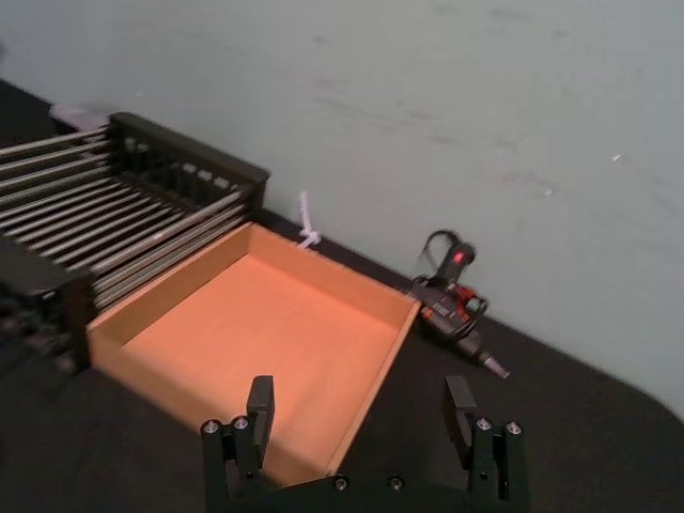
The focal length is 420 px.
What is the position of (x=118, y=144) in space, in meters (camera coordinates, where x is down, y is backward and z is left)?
(-0.141, -0.500, 0.271)

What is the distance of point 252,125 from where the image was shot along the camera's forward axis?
53.4 cm

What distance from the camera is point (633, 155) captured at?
0.366 metres

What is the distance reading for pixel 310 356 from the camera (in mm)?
369

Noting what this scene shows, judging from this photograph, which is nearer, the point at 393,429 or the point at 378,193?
the point at 393,429

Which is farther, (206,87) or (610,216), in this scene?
(206,87)

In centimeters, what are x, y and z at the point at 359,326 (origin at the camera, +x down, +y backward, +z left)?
(6.3, -41.7, -1.5)

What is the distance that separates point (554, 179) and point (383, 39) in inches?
8.56

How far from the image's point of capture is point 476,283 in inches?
19.08

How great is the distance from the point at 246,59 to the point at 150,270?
0.297m

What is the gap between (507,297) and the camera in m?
0.475

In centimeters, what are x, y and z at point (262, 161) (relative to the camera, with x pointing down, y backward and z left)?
(-13.2, -54.9, 10.8)

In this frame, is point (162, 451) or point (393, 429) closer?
point (162, 451)

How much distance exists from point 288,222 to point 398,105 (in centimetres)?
20.4

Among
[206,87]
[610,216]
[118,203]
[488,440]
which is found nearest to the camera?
[488,440]

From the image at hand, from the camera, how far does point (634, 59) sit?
338 mm

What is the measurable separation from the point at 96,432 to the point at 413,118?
0.388 metres

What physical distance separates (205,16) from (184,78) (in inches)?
3.41

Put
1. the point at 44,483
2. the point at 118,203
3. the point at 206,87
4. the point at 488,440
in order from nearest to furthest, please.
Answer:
the point at 488,440
the point at 44,483
the point at 118,203
the point at 206,87

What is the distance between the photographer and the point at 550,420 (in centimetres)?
37.5

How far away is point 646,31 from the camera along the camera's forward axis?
328 mm

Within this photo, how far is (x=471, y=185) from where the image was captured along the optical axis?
1.443ft

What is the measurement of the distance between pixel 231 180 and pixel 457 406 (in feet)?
1.172
